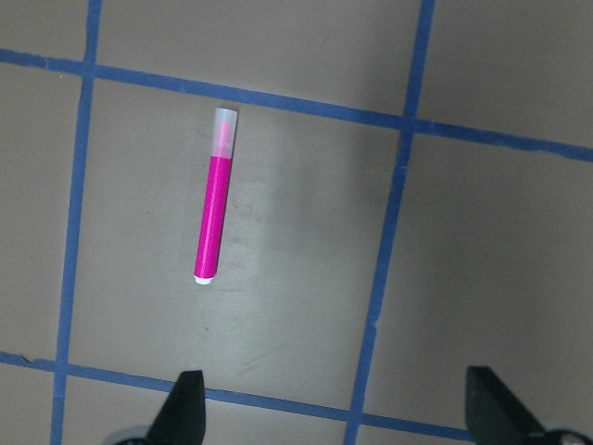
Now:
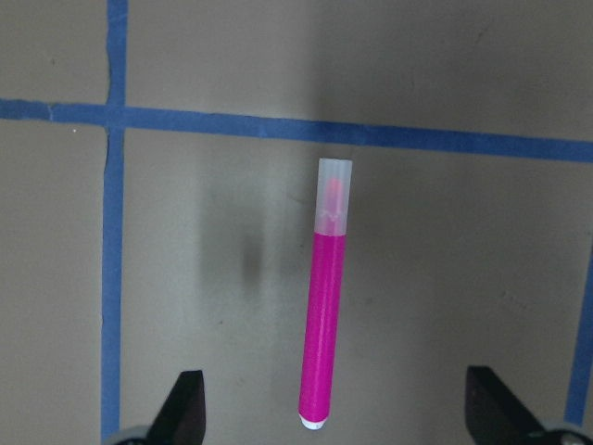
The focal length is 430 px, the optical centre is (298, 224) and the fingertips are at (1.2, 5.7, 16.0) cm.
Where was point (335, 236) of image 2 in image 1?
[223, 158]
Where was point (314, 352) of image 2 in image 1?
[206, 232]
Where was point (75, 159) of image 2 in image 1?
[60, 96]
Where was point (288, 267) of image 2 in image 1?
[194, 179]
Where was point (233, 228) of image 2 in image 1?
[160, 151]
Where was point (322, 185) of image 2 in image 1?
[217, 125]
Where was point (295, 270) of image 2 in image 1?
[198, 181]
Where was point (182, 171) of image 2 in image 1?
[129, 110]
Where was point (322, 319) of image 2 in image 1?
[212, 210]
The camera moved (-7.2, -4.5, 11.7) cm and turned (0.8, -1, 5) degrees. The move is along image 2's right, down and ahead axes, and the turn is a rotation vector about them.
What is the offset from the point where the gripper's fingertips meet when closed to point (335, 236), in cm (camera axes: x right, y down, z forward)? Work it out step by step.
Match in image 1: (223, 158)
Lens distortion: small
Without the rotation = (223, 158) rotated by (-0.8, 1, -5) degrees = (226, 171)
Disparity in x = 226 − 335 = -109 px
Pixels from centre = 226 − 298 = -72 px
Depth = (focal length × move right − pixels from centre × move ahead) ÷ disparity = (430 × (-7.2) − (-72) × 11.7) ÷ (-109) = (-3096 − (-842.4)) ÷ (-109) = -2253.6 ÷ (-109) = 20.7 cm
Right of the camera = (x − centre x) × depth ÷ focal length = (335 − 298) × 20.7 ÷ 430 = 1.8 cm
Down from the camera = (y − centre y) × depth ÷ focal length = (236 − 224) × 20.7 ÷ 430 = 0.6 cm
Offset = (right, down, depth) − fingertips = (1.8, 0.6, 20.7) − (1.2, 5.7, 16.0) = (0.6, -5.1, 4.7) cm
Between the fingers? no
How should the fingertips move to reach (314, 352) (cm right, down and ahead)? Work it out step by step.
Match in image 1: (206, 232)
Lens distortion: small
Without the rotation = (206, 232) rotated by (-0.8, 1, -5) degrees = (215, 246)
Disparity in y = 246 − 352 = -106 px
Pixels from centre = 246 − 224 = 22 px
Depth = (focal length × move down − pixels from centre × move ahead) ÷ disparity = (430 × (-4.5) − 22 × 11.7) ÷ (-106) = (-1935 − 257.4) ÷ (-106) = -2192.4 ÷ (-106) = 20.7 cm
Right of the camera = (x − centre x) × depth ÷ focal length = (314 − 298) × 20.7 ÷ 430 = 0.8 cm
Down from the camera = (y − centre y) × depth ÷ focal length = (352 − 224) × 20.7 ÷ 430 = 6.2 cm
Offset = (right, down, depth) − fingertips = (0.8, 6.2, 20.7) − (1.2, 5.7, 16.0) = (-0.4, 0.5, 4.7) cm
Between the fingers? no
